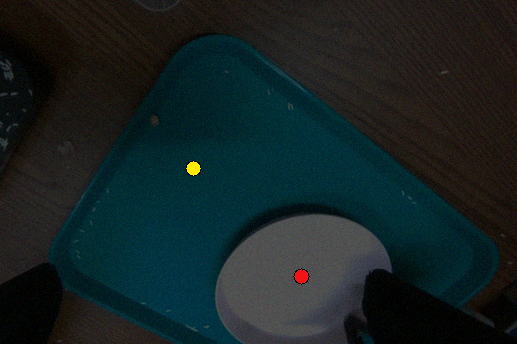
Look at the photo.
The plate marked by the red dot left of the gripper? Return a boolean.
False

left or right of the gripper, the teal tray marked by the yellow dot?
Left.

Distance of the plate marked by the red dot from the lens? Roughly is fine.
35 centimetres.

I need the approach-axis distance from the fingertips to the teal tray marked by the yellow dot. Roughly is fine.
20 centimetres.

